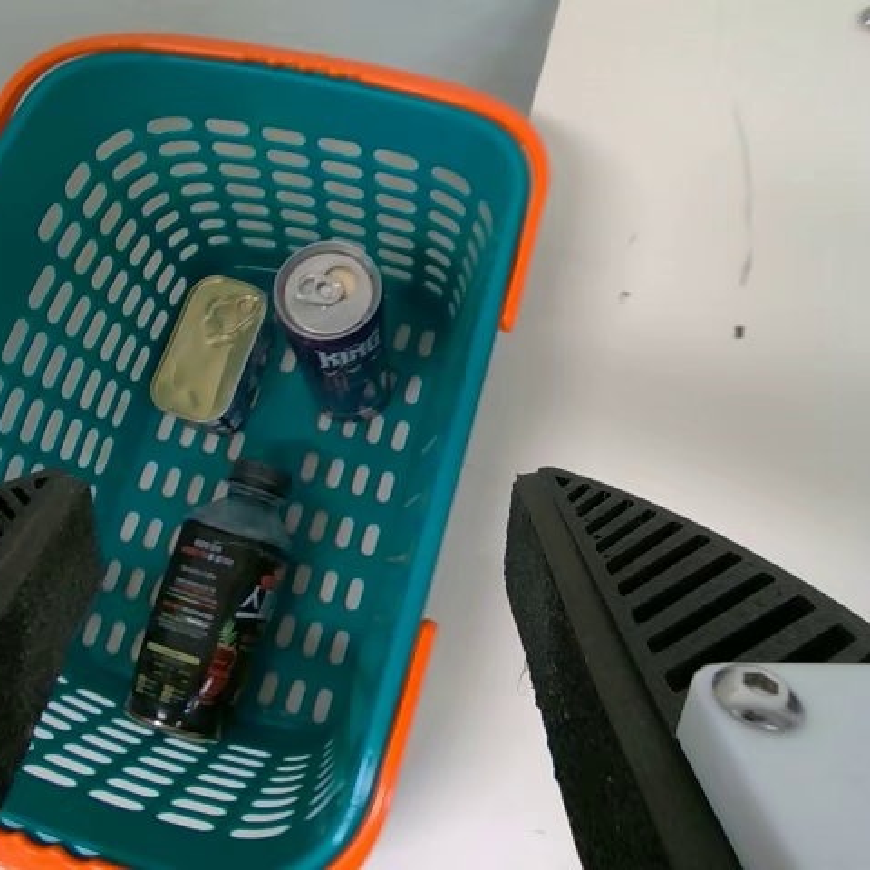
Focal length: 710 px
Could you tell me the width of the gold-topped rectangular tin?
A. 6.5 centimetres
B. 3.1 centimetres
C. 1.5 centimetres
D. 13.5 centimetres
A
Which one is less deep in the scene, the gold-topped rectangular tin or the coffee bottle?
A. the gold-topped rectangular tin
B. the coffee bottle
B
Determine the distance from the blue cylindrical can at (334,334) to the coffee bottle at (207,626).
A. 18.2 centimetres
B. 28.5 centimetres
A
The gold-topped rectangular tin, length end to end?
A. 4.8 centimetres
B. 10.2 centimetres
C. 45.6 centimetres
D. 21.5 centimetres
B
